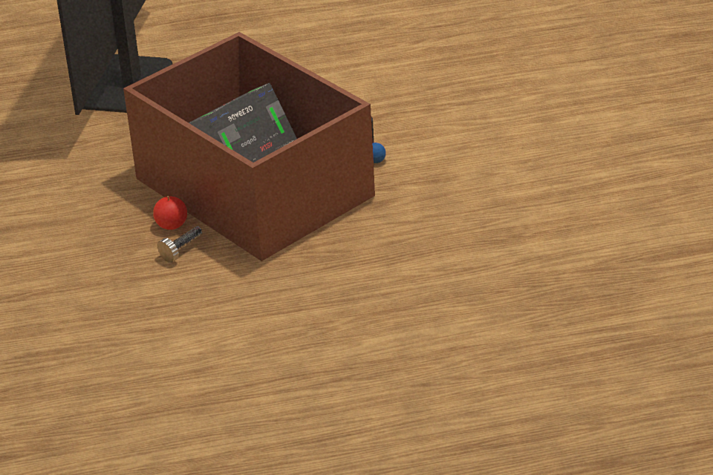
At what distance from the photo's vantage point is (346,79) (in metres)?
4.128

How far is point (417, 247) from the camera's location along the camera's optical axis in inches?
142.89

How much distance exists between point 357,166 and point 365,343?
0.440m

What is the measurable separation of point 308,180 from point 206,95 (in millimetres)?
393

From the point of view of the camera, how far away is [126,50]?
4061 mm

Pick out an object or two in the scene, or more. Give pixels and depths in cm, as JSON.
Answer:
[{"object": "ball", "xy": [378, 152], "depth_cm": 383.6}]

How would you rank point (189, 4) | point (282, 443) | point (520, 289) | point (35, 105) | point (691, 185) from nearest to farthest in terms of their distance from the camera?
point (282, 443), point (520, 289), point (691, 185), point (35, 105), point (189, 4)

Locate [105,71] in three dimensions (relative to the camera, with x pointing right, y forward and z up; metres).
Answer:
(-0.559, 4.183, 0.370)

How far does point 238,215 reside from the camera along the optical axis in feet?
11.833

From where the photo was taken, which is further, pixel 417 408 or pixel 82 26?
pixel 82 26

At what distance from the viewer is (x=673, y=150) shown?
385.3 centimetres

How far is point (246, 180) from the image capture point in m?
3.523

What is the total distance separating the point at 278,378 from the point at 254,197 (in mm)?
381

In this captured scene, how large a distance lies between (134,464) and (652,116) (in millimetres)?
1419

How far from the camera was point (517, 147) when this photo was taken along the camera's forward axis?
3.887 meters

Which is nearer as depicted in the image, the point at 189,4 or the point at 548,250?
the point at 548,250

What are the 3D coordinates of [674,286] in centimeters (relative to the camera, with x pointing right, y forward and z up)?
(59.3, 349.8, -9.1)

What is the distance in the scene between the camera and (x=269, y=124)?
3.791 meters
